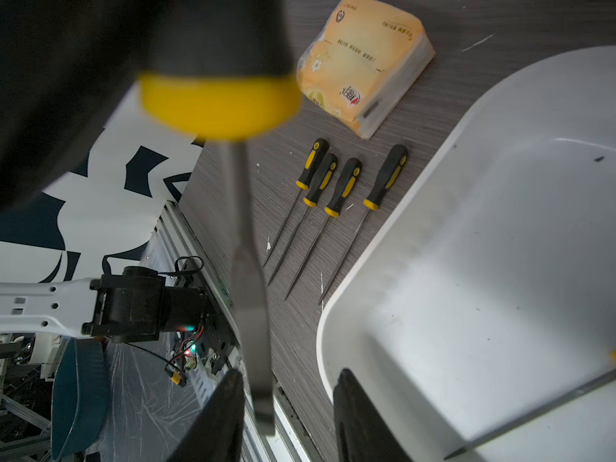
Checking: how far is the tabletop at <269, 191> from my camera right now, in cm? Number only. 38.1
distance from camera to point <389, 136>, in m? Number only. 0.275
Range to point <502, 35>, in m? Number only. 0.228
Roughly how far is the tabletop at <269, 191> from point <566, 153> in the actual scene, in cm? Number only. 30.3
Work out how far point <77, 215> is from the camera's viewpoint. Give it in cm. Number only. 51.4
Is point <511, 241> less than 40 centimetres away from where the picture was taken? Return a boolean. True
